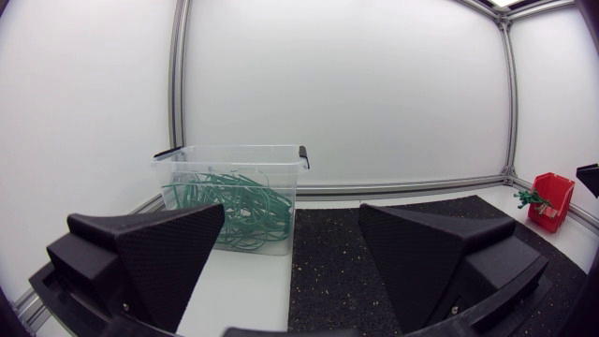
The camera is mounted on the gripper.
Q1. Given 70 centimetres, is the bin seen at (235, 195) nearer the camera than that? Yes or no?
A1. Yes.

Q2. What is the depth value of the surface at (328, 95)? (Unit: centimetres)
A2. Approximately 59.6 centimetres.

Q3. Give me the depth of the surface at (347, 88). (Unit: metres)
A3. Approximately 0.589 metres.

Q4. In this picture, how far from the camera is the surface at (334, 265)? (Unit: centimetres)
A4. Approximately 30.2 centimetres.

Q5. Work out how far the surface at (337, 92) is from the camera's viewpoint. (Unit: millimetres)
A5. Approximately 593 millimetres.

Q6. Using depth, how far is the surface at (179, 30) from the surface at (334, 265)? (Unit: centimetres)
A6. Approximately 75.6 centimetres.

